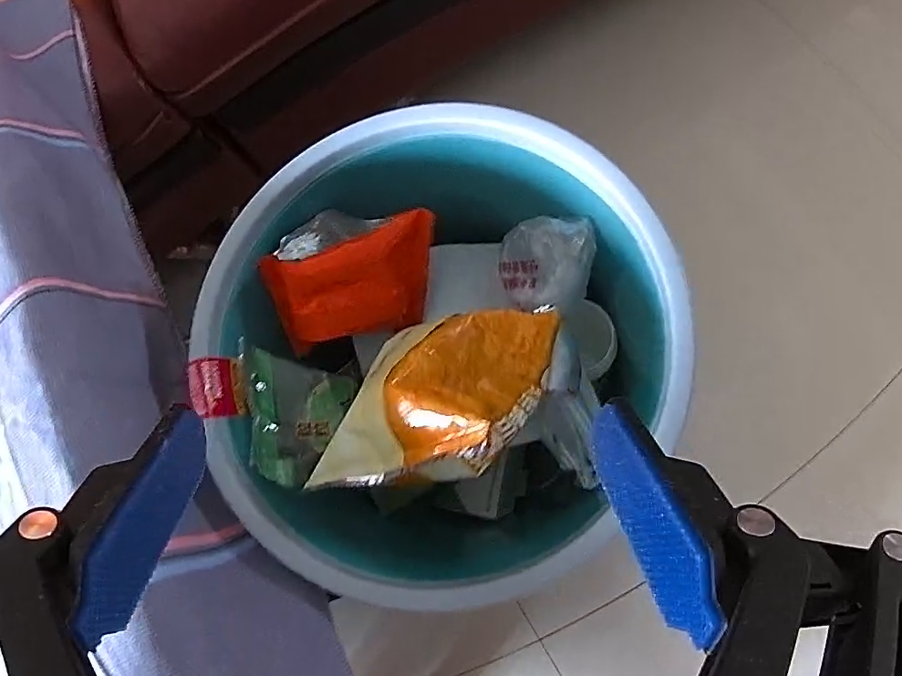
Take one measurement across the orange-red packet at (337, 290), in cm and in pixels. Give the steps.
True size ≈ 8.5 cm
Endpoints: (276, 311), (429, 261)
Apparent size = √((429 - 276)² + (311 - 261)²) = 161 px
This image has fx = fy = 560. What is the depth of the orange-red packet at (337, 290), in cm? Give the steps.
Distance from the camera = focal length · true size / apparent size = 560 · 8.5 / 161 = 29.6 cm
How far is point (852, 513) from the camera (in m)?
0.455
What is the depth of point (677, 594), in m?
0.066
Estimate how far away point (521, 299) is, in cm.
30.2
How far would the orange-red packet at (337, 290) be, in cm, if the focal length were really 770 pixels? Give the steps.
Distance from the camera = focal length · true size / apparent size = 770 · 8.5 / 161 = 40.7 cm
